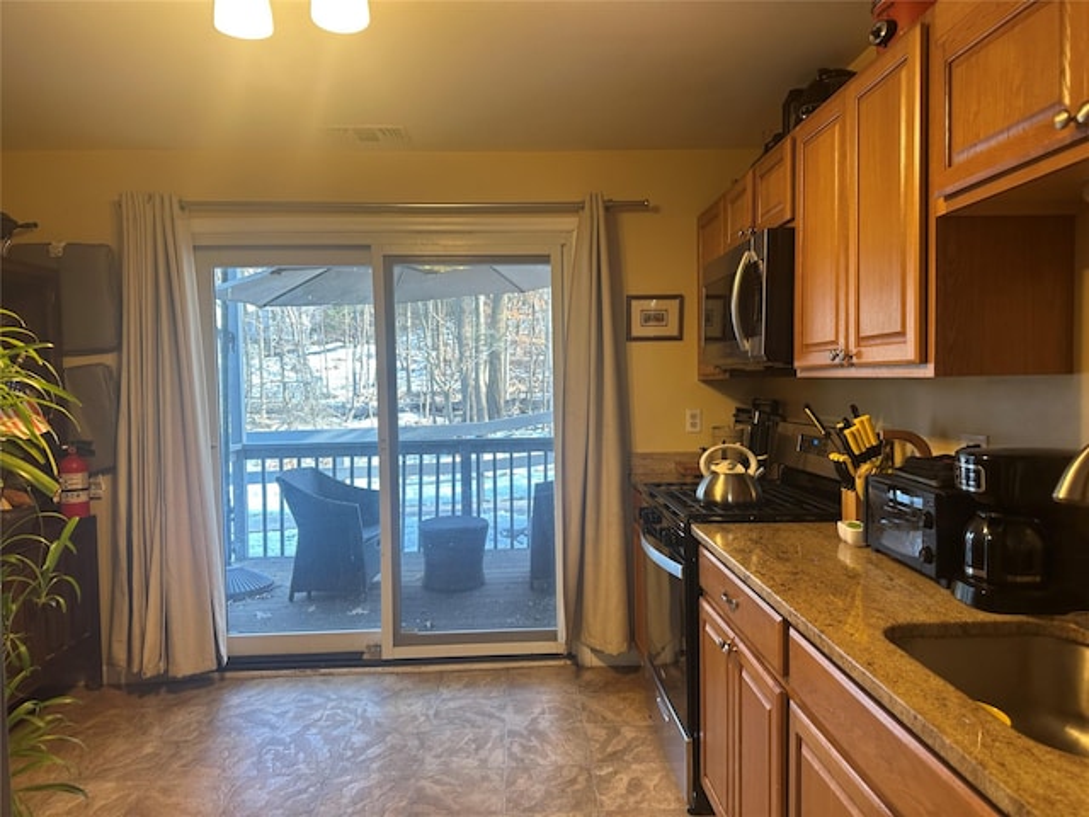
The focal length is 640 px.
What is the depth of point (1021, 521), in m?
1.23
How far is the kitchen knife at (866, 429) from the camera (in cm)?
183.9
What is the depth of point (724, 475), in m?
2.22
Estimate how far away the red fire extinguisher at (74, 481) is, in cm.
274.2
